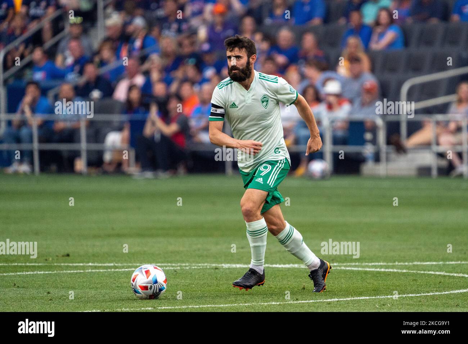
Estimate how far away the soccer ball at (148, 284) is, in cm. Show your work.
Endpoints: (130, 281), (167, 281)
Physical size: about 31.0 cm
Size in pixels = 167 - 130 = 37 px
Focal length: about 920 px
Depth = focal length * physical size / size in pixels = 920 * 31.0 / 37 = 770.8 cm
